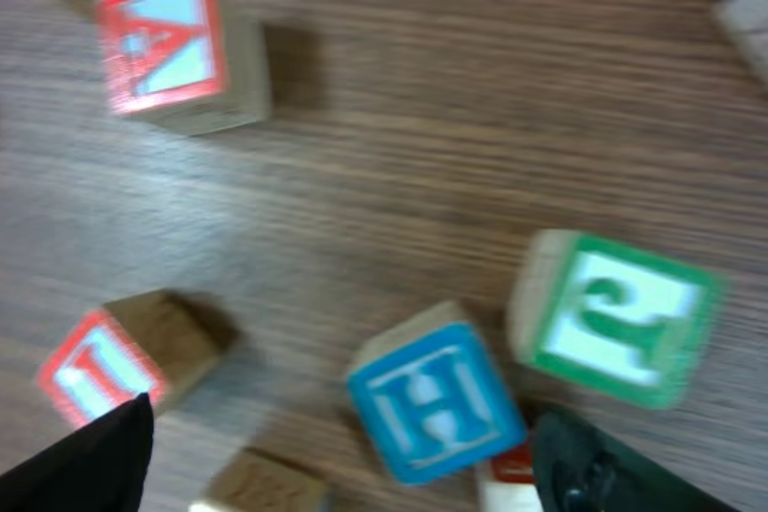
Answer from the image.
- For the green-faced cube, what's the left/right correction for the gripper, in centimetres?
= 5.5 to the right
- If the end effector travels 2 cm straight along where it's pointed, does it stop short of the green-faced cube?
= No
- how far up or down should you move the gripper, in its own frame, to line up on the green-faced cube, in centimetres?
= 2.1 up
